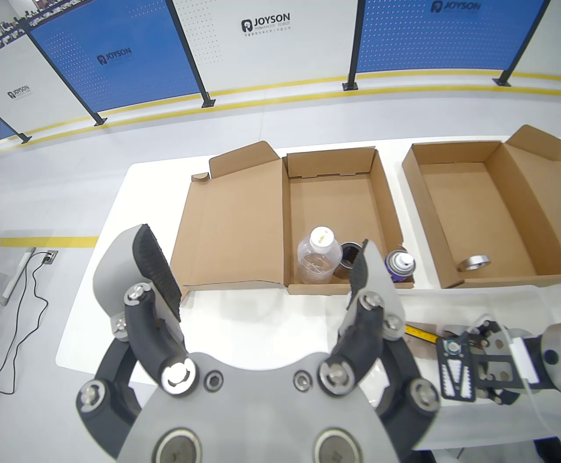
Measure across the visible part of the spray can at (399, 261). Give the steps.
Real size ≈ 4.7 cm
Edges: (394, 250), (407, 278)
Size in pixels = √((407 − 394)² + (278 − 250)²) = 31 px
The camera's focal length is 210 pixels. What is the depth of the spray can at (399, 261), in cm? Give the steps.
Depth = focal length × real size ÷ size in pixels = 210 × 4.7 ÷ 31 = 31.8 cm
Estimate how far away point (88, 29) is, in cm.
165.4
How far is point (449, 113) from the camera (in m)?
1.658
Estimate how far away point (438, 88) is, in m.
1.825
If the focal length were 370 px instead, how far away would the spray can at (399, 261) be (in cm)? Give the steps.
Depth = focal length × real size ÷ size in pixels = 370 × 4.7 ÷ 31 = 56.1 cm
